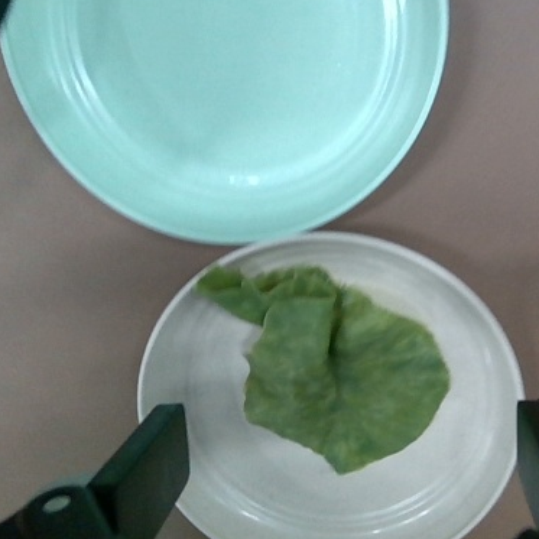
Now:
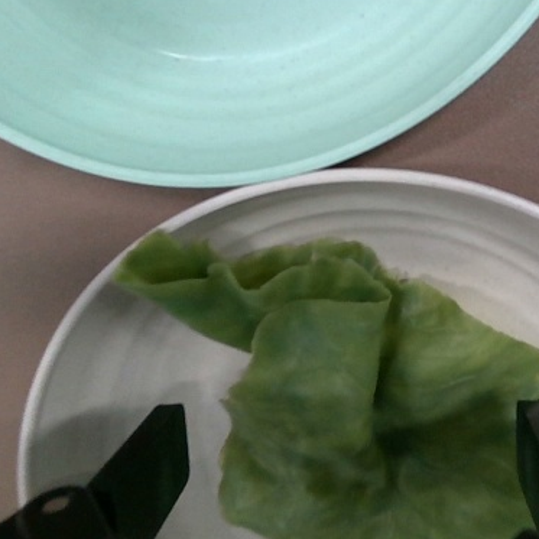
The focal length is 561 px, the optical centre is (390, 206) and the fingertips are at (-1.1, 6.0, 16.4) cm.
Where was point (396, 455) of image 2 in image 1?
[341, 379]
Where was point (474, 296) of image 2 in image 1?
[381, 294]
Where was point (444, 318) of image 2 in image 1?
[364, 306]
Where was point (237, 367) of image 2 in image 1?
[255, 334]
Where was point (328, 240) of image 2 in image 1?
[303, 265]
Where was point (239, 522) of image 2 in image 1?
[256, 421]
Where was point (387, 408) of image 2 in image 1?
[336, 353]
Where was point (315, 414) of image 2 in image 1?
[298, 357]
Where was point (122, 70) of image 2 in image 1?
[190, 178]
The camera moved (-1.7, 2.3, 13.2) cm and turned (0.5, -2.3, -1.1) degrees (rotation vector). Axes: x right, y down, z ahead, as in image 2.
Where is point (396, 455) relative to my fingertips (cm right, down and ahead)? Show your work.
In image 1: (341, 379)
Lens distortion: small
With the camera's turn undone = (341, 379) rotated by (-0.5, 2.3, 1.1) degrees = (360, 383)
Disparity in y = 383 − 455 = -72 px
Pixels from centre = 383 − 206 = 177 px
Depth = (focal length × move down − pixels from centre × move ahead) / disparity = (561 × 2.3 − 177 × 13.2) / (-72) = (1290.3 − 2336.4) / (-72) = -1046.1 / (-72) = 14.5 cm
Right of the camera = (x − centre x) × depth / focal length = (396 − 390) × 14.5 / 561 = 0.2 cm
Down from the camera = (y − centre y) × depth / focal length = (455 − 206) × 14.5 / 561 = 6.4 cm
From the fingertips = (right, down, depth) − fingertips = (0.2, 6.4, 14.5) − (-1.1, 6.0, 16.4) = (1.3, 0.4, -1.9) cm
Would the fingertips close on that exact spot? yes
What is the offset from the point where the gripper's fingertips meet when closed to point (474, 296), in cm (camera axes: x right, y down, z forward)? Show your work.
In image 1: (381, 294)
Lens distortion: small
With the camera's turn undone = (381, 294) rotated by (-0.5, 2.3, 1.1) degrees = (402, 299)
Disparity in x = 402 − 474 = -72 px
Pixels from centre = 402 − 390 = 12 px
Depth = (focal length × move right − pixels from centre × move ahead) / disparity = (561 × (-1.7) − 12 × 13.2) / (-72) = (-953.7 − 158.4) / (-72) = -1112.1 / (-72) = 15.4 cm
Right of the camera = (x − centre x) × depth / focal length = (474 − 390) × 15.4 / 561 = 2.3 cm
Down from the camera = (y − centre y) × depth / focal length = (296 − 206) × 15.4 / 561 = 2.5 cm
From the fingertips = (right, down, depth) − fingertips = (2.3, 2.5, 15.4) − (-1.1, 6.0, 16.4) = (3.4, -3.5, -1.0) cm
Would the fingertips close on that exact spot? no
